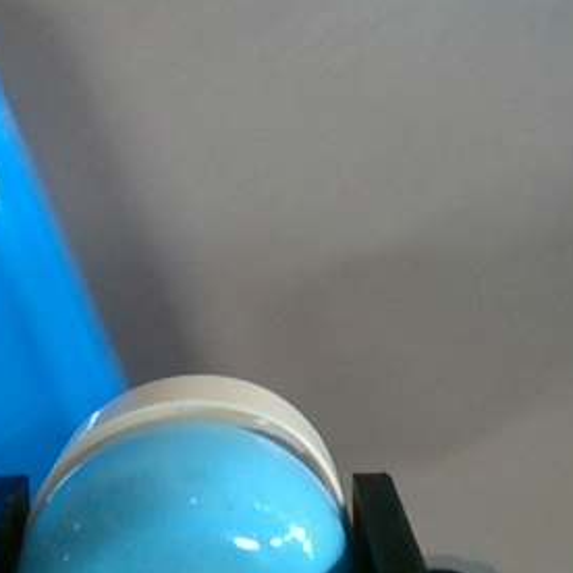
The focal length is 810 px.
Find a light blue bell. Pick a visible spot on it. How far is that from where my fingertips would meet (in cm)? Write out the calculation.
Where the fingertips would meet: pixel (188, 507), depth: about 16.4 cm
Light blue bell: pixel (187, 547), depth: about 11.8 cm
Ahead = object depth - fingertip depth = 11.8 - 16.4 = -4.6 cm
Right of the fingertips: about 0.3 cm
Down from the fingertips: about -1.1 cm
Straight-line distance = sqrt(ahead^2 + right^2 + down^2) = sqrt((-4.6)^2 + 0.3^2 + (-1.1)^2) = 4.7 cm
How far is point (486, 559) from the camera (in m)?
0.24
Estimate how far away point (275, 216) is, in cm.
23.4
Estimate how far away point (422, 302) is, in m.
0.24
